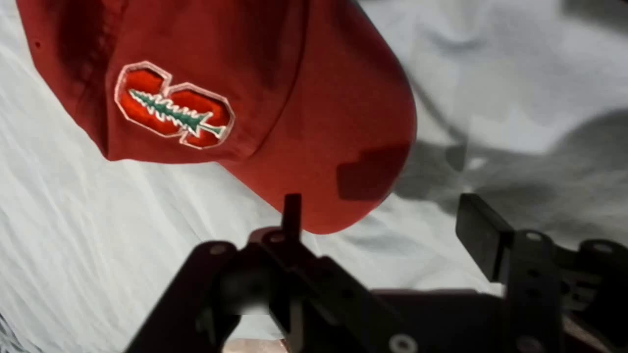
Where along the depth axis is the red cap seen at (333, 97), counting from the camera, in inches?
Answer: 7.2 in
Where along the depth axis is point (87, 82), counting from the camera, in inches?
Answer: 7.5 in
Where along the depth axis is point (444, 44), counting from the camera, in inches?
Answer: 6.6 in
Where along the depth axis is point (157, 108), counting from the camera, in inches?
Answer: 7.0 in
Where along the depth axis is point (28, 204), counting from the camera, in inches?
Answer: 19.0 in
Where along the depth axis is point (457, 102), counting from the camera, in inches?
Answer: 6.9 in
